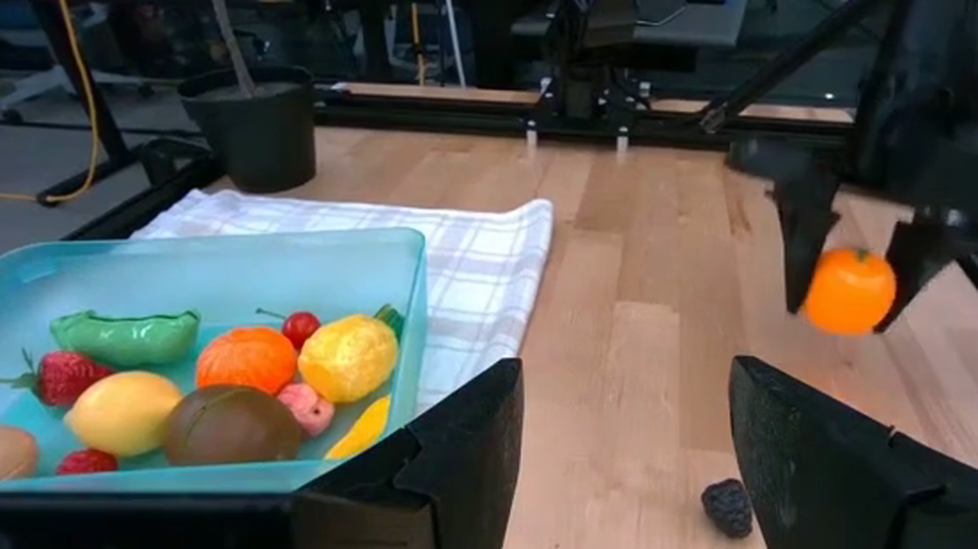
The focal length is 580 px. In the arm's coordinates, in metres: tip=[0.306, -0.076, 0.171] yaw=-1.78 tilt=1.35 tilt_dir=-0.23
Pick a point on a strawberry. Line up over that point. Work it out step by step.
Strawberry: pixel (69, 372)
Where the gripper would land: below the image
Error right in the image ≈ -0.283 m
Error up in the image ≈ 0.165 m
Image right, in the arm's axes = (cos(yaw), sin(yaw)) = (cos(-1.78), sin(-1.78)) = (-0.208, -0.978)
Image up, in the arm's axes = (-sin(yaw), cos(yaw)) = (0.978, -0.208)
Move = error right × image right + error up × image up = -0.283 × (-0.208, -0.978) + 0.165 × (0.978, -0.208) = (0.220, 0.242) m
Target = tip + move = (0.306, -0.076) + (0.220, 0.242) = (0.526, 0.166) m
Length of the move = √(0.220² + 0.242²) = 0.327 m
Already lined up (within 0.02 m)? 0.327 ≥ 0.02, so no
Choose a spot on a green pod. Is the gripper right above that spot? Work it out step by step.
Green pod: pixel (124, 344)
Where the gripper would land: below the image
Error right in the image ≈ -0.269 m
Error up in the image ≈ 0.190 m
Image right, in the arm's axes = (cos(yaw), sin(yaw)) = (cos(-1.78), sin(-1.78)) = (-0.208, -0.978)
Image up, in the arm's axes = (-sin(yaw), cos(yaw)) = (0.978, -0.208)
Move = error right × image right + error up × image up = -0.269 × (-0.208, -0.978) + 0.190 × (0.978, -0.208) = (0.242, 0.224) m
Target = tip + move = (0.306, -0.076) + (0.242, 0.224) = (0.548, 0.148) m
Length of the move = √(0.242² + 0.224²) = 0.330 m
Lined up (within 0.02 m)? 0.330 ≥ 0.02, so no
